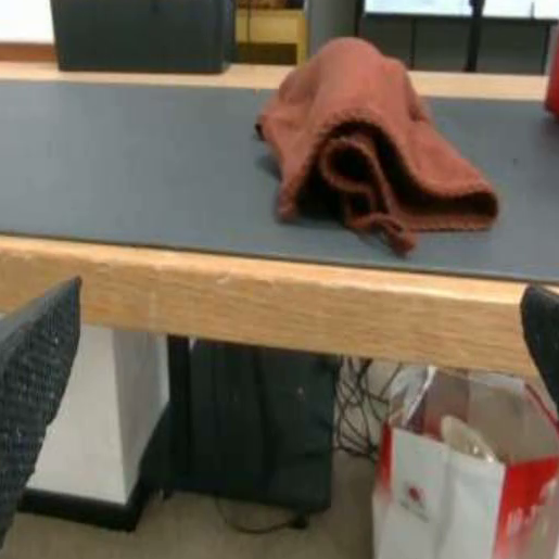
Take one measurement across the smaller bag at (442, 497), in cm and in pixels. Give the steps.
Real size ≈ 27.6 cm
Edges: (375, 486), (538, 513)
Apparent size = √((538 - 375)² + (513 - 486)²) = 165 px
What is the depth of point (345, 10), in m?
2.600
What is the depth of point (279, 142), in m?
0.290
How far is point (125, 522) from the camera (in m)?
1.134
